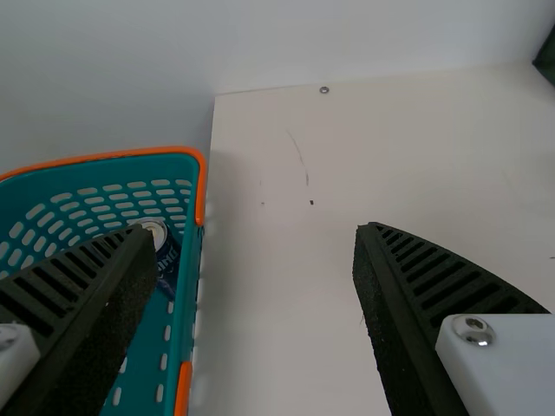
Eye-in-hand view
Between the can at pixel (168, 265) and the surface at (460, 61), the one closer to the camera is the can at pixel (168, 265).
Between the surface at (85, 207) and the surface at (14, 150), the one closer to the camera is the surface at (85, 207).
Between the surface at (374, 197) and the surface at (212, 145), the one closer to the camera is the surface at (374, 197).
